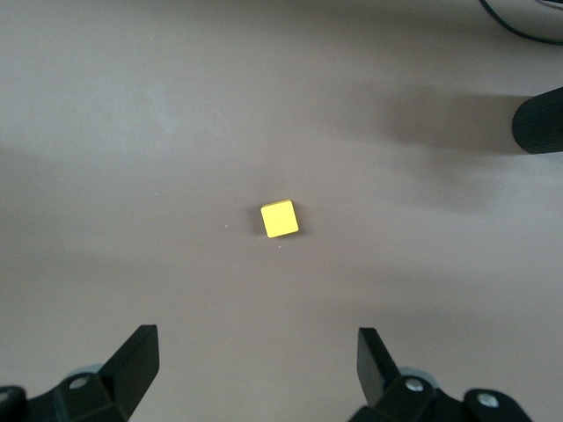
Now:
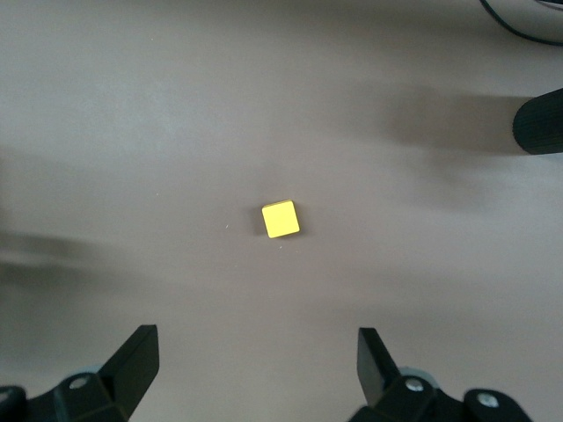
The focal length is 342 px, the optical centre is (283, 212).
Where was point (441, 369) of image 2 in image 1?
[440, 369]
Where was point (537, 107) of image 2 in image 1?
[537, 106]
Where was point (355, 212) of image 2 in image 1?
[354, 211]
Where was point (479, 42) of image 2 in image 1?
[478, 41]
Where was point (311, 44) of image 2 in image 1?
[310, 43]
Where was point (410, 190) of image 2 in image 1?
[409, 189]
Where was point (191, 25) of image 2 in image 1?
[190, 25]
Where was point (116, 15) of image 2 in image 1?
[115, 15]
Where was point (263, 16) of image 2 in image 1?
[262, 15]
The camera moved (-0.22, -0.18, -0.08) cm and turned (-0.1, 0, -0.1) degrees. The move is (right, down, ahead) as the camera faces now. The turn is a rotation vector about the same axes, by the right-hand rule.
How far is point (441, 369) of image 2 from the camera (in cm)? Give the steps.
Same point in image 1: (440, 369)
Lens distortion: small
With the camera's turn undone = (440, 369) rotated by (0.1, 0, 0.1) degrees = (440, 369)
Parallax in x = 440 - 441 = -1 px, too small to triangulate
Estimated depth ≈ 60.9 cm
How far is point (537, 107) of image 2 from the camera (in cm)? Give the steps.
Same point in image 1: (537, 106)
Lens distortion: small
With the camera's turn undone = (537, 106) rotated by (0.1, 0, 0.1) degrees = (537, 106)
Parallax in y = 106 - 107 = -1 px, too small to triangulate
Estimated depth ≈ 51.0 cm
